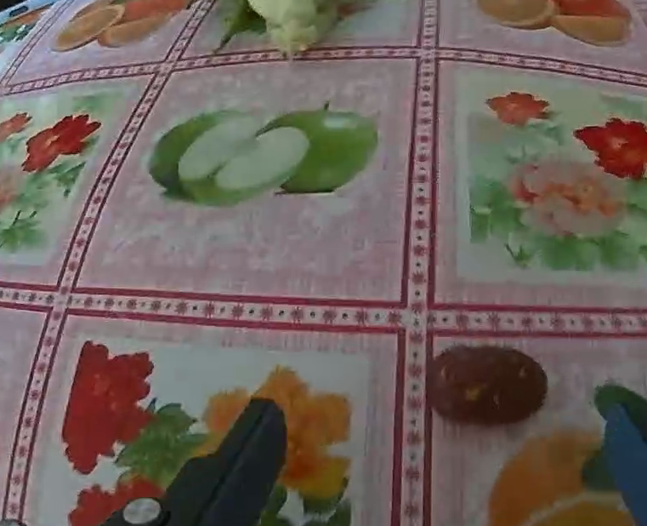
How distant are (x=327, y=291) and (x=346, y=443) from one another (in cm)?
4.5

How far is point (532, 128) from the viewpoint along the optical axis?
0.585 feet

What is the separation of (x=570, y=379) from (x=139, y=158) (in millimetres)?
172

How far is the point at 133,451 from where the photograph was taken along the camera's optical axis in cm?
13.6

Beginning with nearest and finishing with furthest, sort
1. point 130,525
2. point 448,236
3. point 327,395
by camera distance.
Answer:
point 130,525 < point 327,395 < point 448,236

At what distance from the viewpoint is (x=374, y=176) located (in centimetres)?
17.4

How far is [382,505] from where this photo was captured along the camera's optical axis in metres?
0.120

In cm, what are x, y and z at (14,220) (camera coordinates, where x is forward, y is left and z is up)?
(19.1, 13.1, 1.7)

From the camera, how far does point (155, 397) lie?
143mm

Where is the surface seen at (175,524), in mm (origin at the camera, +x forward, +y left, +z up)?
(75, 26, -41)

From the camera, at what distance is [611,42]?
0.677ft

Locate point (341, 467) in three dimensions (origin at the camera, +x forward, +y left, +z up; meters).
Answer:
(0.127, -0.003, -0.052)

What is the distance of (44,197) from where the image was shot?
0.194 meters

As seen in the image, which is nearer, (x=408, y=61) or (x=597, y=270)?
(x=597, y=270)

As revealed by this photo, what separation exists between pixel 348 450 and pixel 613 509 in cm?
7.1

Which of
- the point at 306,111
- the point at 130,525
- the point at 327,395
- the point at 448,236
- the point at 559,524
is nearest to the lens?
the point at 130,525

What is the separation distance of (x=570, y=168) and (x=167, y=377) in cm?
14.9

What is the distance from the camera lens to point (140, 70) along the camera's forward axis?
0.231m

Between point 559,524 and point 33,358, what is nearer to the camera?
point 559,524

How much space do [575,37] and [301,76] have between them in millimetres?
129

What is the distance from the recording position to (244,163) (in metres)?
0.185

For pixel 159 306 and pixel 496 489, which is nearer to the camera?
pixel 496 489

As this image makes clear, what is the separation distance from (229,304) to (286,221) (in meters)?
0.033
